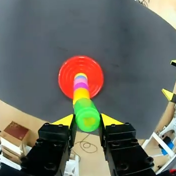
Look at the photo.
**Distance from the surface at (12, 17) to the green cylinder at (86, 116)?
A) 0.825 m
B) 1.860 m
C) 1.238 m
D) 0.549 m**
D) 0.549 m

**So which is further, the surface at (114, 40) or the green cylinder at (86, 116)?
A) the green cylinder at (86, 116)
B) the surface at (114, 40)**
B) the surface at (114, 40)

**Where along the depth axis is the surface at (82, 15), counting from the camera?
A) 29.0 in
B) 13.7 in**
B) 13.7 in

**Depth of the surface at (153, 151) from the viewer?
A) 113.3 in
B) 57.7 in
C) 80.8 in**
B) 57.7 in

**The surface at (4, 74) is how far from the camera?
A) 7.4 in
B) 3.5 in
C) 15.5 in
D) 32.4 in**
C) 15.5 in

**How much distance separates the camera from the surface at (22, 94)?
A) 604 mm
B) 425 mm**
B) 425 mm

